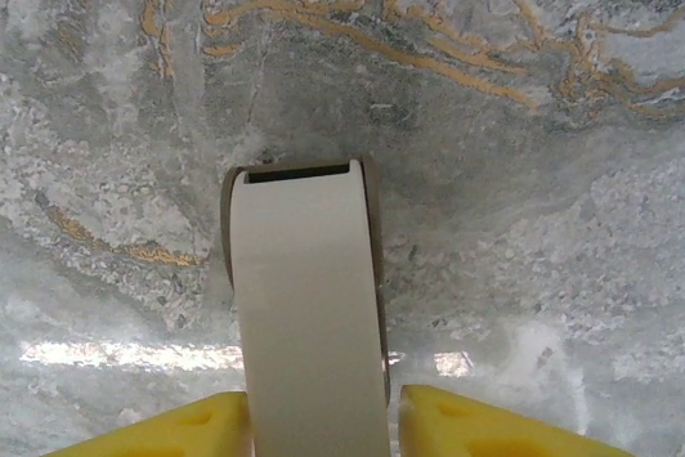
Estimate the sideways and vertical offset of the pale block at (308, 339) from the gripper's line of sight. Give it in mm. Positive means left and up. [+3, +22]
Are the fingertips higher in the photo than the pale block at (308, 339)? no
